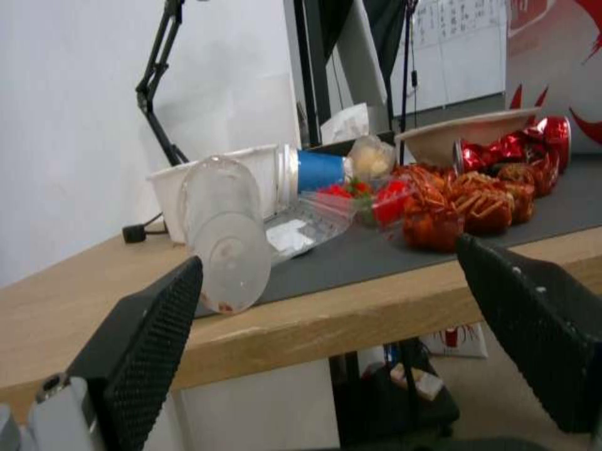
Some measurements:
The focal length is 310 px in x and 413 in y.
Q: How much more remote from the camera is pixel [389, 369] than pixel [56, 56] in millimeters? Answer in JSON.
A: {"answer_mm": 496}
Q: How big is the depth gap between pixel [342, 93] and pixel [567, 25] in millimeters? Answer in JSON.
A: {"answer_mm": 2110}
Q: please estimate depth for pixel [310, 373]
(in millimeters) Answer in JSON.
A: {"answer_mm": 926}
